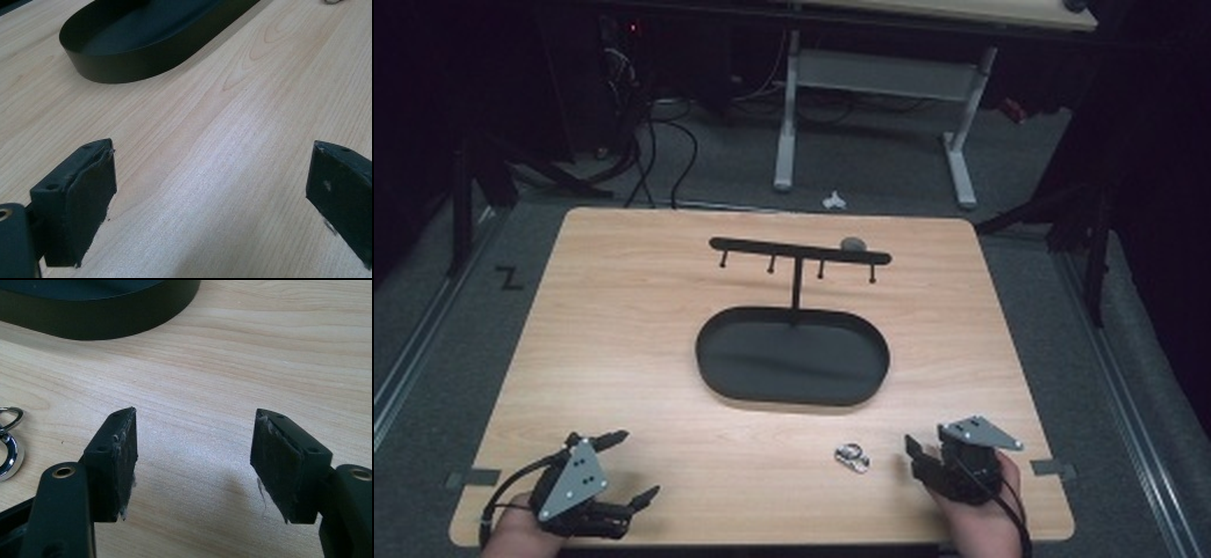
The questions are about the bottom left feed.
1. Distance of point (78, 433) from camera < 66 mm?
no
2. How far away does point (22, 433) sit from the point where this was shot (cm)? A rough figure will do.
The depth is 13 cm.
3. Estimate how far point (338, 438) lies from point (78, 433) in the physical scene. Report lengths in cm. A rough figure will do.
~13 cm
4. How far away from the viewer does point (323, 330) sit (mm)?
174 mm from the camera.
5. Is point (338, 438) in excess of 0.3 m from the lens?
no
